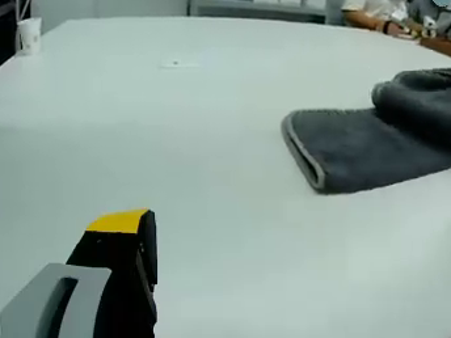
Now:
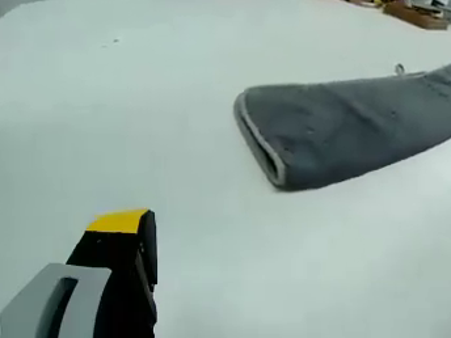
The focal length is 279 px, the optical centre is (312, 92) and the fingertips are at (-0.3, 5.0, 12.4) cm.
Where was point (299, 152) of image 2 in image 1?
[337, 164]
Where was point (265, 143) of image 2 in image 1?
[308, 155]
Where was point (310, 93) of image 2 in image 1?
[347, 117]
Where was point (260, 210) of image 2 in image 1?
[298, 212]
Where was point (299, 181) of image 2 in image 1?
[337, 186]
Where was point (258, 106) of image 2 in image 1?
[303, 125]
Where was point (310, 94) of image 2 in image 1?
[347, 118]
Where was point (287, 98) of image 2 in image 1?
[328, 120]
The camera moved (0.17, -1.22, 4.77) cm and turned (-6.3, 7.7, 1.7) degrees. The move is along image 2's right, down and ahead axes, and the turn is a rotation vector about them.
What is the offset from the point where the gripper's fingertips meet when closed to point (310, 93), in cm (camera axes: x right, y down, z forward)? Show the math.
Same point in image 1: (347, 117)
Lens distortion: small
With the camera's turn undone = (347, 117) rotated by (6.3, -7.7, -1.7) degrees = (309, 86)
Parallax in y = 86 - 93 = -7 px, too small to triangulate
Estimated depth ≈ 37.3 cm
Right of the camera = (x - centre x) × depth / focal length = (310 - 312) × 37.3 / 279 = -0.3 cm
Down from the camera = (y - centre y) × depth / focal length = (93 - 92) × 37.3 / 279 = 0.1 cm
Offset = (right, down, depth) - fingertips = (-0.3, 0.1, 37.3) - (-0.3, 5.0, 12.4) = (0.0, -4.9, 24.9) cm
Would the fingertips close on that exact spot? no
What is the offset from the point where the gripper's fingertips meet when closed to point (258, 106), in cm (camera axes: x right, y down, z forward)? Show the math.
Same point in image 1: (303, 125)
Lens distortion: too large to triangulate
Estimated depth ≈ 31.8 cm
Right of the camera = (x - centre x) × depth / focal length = (258 - 312) × 31.8 / 279 = -6.2 cm
Down from the camera = (y - centre y) × depth / focal length = (106 - 92) × 31.8 / 279 = 1.6 cm
Offset = (right, down, depth) - fingertips = (-6.2, 1.6, 31.8) - (-0.3, 5.0, 12.4) = (-5.9, -3.4, 19.4) cm
Would the fingertips close on that exact spot? no
